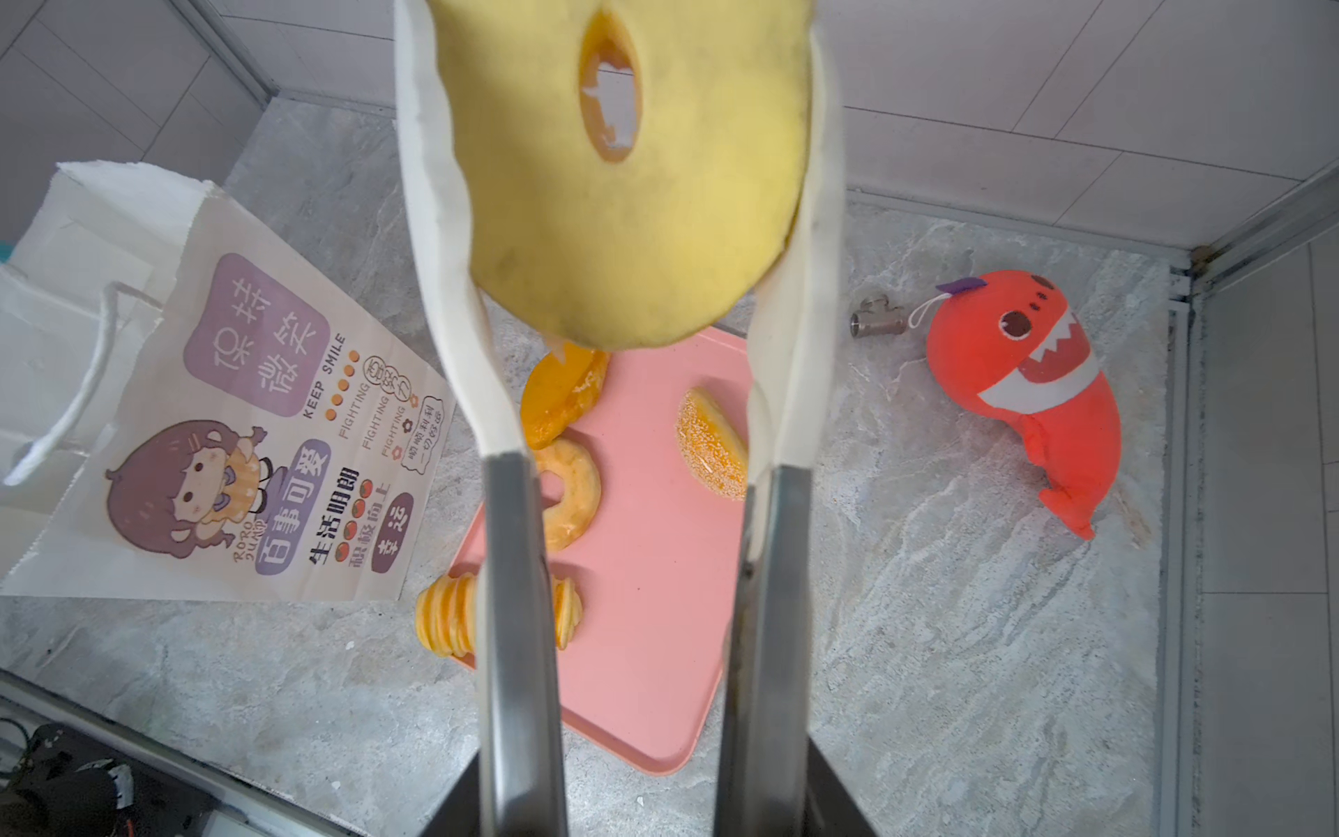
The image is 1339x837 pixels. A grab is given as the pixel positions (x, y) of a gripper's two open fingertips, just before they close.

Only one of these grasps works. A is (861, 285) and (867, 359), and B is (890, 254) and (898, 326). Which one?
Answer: A

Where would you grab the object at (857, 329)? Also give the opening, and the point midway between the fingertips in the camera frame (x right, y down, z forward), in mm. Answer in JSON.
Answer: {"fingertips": [[870, 359], [889, 289]], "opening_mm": 79, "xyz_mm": [241, -123, 481]}

